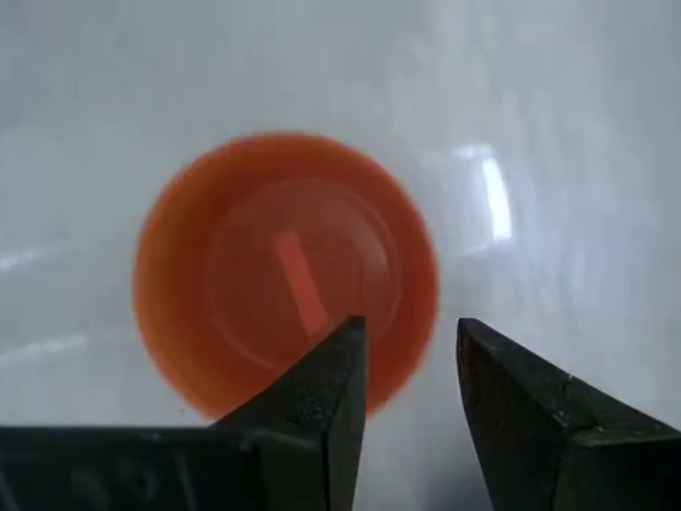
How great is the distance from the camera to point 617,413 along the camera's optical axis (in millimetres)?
58

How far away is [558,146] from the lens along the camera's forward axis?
234 mm

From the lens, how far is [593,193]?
23.2 cm

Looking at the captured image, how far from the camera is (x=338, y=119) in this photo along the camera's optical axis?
246 millimetres

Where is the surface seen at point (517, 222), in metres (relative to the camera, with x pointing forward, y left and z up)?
(0.235, -0.093, 0.018)

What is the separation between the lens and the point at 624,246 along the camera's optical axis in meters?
0.230

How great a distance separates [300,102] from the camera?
248 mm

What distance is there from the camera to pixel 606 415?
0.190ft

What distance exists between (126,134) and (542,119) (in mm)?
226

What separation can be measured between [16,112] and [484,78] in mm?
260

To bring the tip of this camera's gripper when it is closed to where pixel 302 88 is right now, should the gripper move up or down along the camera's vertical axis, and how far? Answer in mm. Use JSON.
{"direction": "up", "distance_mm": 109}

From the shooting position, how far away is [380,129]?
0.798 ft

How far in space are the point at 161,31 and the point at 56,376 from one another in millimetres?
200

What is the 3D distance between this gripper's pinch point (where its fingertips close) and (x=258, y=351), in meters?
0.131

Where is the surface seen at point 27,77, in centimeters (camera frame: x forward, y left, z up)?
(26.7, 17.5, 10.0)

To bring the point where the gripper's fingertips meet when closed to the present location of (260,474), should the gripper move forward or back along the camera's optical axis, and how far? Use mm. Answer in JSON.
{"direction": "back", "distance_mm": 70}

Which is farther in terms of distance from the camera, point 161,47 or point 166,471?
point 161,47

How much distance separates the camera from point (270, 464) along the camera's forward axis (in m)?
0.041

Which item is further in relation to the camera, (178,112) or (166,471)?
(178,112)

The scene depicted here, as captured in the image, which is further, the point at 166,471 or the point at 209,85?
the point at 209,85

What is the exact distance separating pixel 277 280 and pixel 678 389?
0.708ft

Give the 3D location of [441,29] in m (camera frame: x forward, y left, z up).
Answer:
(0.240, -0.054, 0.120)

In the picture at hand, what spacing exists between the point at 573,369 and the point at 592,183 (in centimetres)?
9.8

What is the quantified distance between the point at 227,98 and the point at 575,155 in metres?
0.189

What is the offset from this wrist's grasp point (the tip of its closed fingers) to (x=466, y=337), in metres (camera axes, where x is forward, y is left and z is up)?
(-0.016, -0.008, 0.003)
